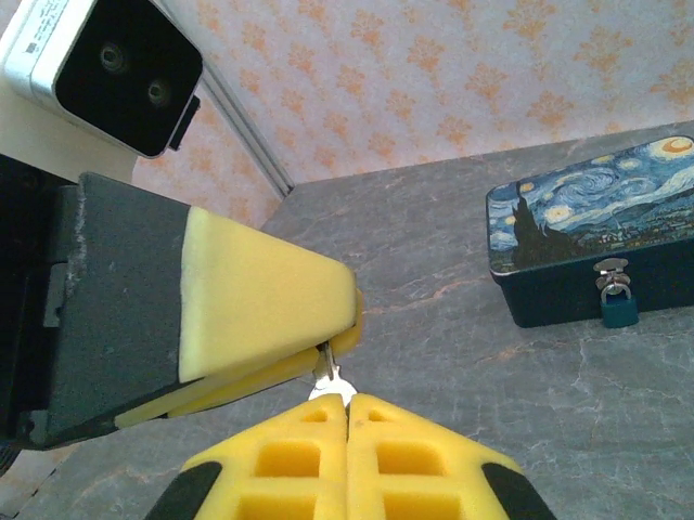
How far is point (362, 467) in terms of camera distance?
0.064m

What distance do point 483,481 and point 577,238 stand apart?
0.319m

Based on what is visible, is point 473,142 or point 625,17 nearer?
point 625,17

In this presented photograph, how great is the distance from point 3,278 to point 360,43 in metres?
0.639

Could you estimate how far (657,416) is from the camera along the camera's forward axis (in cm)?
28.6

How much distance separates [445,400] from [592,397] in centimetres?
11.5

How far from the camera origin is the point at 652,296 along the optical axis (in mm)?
329

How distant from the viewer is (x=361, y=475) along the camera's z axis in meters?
0.062

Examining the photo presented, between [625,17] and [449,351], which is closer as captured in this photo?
[449,351]

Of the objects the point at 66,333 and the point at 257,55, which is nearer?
the point at 66,333

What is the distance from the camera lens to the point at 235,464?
0.212 ft

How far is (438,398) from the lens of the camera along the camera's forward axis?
376 millimetres

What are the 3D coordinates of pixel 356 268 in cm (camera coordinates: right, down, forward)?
(0.6, 1.6, 58.2)

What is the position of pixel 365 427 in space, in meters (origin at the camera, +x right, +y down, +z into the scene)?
(0.003, 0.030, 0.075)

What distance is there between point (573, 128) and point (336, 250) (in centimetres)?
36.8

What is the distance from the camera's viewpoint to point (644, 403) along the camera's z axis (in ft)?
0.968

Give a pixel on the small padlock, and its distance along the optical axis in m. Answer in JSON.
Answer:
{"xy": [619, 309], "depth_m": 0.333}

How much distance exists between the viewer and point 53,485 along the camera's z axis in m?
0.553

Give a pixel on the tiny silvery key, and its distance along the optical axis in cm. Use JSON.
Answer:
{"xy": [334, 379], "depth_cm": 10.0}
